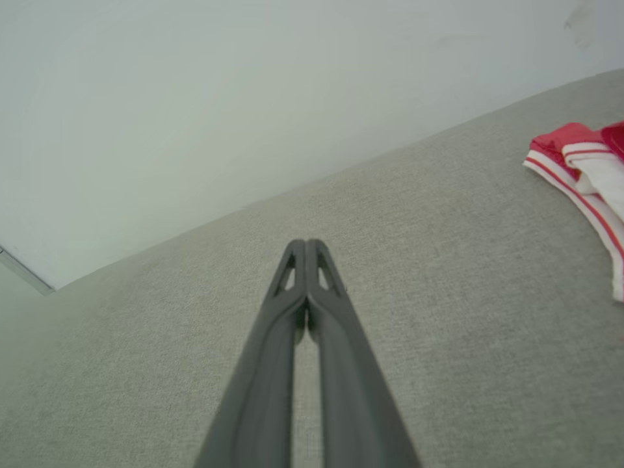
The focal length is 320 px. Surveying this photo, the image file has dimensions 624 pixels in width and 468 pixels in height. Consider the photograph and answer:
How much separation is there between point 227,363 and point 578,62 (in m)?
0.685

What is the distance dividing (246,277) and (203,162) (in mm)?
419

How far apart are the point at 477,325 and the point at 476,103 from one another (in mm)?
504

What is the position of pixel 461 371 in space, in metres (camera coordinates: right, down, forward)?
(0.081, 0.074, 0.173)

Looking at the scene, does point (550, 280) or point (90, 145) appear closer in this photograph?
point (550, 280)

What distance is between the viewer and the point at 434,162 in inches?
13.59

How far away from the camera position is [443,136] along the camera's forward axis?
0.398 meters

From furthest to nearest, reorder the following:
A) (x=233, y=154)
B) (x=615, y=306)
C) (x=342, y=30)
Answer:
(x=233, y=154) > (x=342, y=30) > (x=615, y=306)

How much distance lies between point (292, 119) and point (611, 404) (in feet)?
1.861

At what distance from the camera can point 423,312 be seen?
0.208m

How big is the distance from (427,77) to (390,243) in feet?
1.340

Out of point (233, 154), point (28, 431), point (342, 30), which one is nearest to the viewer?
point (28, 431)

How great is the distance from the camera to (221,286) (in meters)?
0.326

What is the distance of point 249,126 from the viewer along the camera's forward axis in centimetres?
60.8

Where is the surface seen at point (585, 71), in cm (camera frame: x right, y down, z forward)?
(45.5, -26.9, 51.8)

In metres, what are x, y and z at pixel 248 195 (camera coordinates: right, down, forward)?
(-0.140, -0.086, 0.693)

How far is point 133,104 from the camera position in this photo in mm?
599

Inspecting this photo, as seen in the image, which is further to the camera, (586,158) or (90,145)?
(90,145)

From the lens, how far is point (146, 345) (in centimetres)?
30.5

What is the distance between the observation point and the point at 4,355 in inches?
17.84

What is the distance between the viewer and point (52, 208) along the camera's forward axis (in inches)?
29.79

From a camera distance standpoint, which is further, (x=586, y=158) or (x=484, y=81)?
(x=484, y=81)

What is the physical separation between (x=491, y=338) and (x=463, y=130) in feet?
0.941
